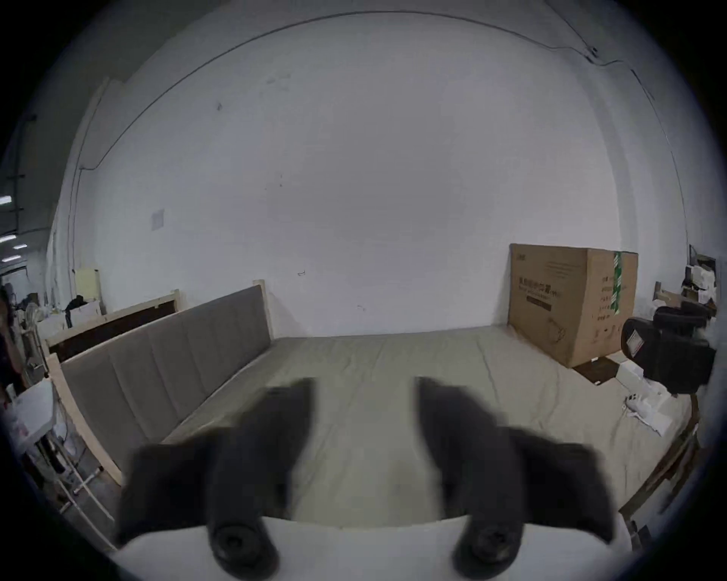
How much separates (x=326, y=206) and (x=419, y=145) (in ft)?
2.11

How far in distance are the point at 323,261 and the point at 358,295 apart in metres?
0.28

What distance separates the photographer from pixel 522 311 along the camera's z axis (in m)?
1.00

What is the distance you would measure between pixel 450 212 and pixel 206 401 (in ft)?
4.82

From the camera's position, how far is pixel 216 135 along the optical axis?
41.56 inches

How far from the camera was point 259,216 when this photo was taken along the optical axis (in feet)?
3.82

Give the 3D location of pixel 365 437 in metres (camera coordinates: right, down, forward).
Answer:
(0.004, 0.399, 0.500)

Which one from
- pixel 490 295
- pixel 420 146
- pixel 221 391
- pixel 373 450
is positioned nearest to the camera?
pixel 373 450

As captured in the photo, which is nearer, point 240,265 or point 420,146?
point 420,146

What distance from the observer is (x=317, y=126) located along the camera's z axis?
1020 millimetres

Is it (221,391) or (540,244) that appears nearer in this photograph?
(221,391)

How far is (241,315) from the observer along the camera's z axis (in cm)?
96.8

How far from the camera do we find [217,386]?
71.4 centimetres

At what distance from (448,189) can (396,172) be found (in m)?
0.31

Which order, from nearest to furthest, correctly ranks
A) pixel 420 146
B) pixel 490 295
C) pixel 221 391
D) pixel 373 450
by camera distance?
pixel 373 450, pixel 221 391, pixel 420 146, pixel 490 295

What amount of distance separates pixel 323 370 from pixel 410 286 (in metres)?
0.65

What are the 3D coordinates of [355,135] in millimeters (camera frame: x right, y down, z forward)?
(-48, -894, 1020)

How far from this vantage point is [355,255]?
1.17 m

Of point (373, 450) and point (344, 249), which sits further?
point (344, 249)

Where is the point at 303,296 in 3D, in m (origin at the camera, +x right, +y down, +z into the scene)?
(-0.357, 0.030, 1.243)

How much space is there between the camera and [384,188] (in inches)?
42.63

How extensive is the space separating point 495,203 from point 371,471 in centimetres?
136.4

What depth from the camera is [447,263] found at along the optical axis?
44.93 inches
